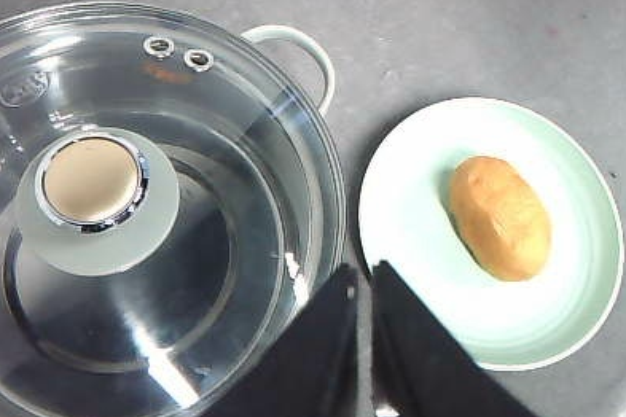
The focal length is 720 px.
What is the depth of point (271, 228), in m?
0.48
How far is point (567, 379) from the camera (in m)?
0.52
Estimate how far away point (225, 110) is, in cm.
45.8
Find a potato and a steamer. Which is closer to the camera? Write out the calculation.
Potato: at (497, 218), depth ~ 51.0 cm
Steamer: at (83, 239), depth ~ 32.5 cm
Compare the depths: 32.5 < 51.0
Answer: steamer
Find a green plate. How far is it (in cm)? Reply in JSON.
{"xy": [402, 204], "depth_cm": 55.1}
